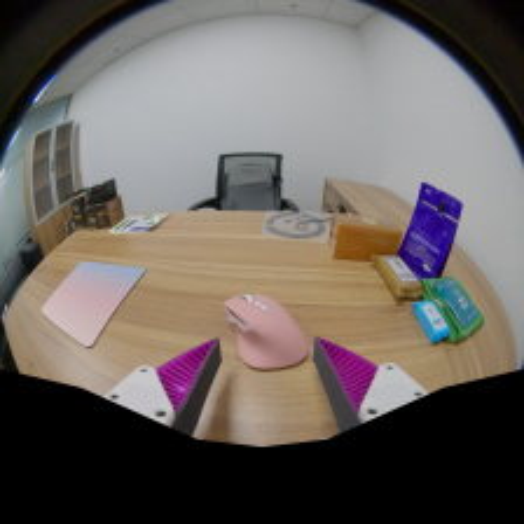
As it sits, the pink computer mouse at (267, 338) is 1.7 inches tall.
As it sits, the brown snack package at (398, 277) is 1.3 inches tall.
